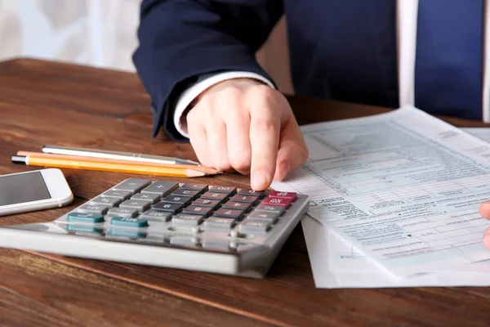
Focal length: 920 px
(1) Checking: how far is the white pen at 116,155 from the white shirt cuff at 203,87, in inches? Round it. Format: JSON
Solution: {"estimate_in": 4}
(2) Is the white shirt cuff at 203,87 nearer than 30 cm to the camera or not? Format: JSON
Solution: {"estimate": false}
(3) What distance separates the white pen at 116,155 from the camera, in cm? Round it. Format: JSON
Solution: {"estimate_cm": 70}
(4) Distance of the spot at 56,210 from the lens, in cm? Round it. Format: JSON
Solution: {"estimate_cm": 61}
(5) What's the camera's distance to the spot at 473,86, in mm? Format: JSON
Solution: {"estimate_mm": 957}
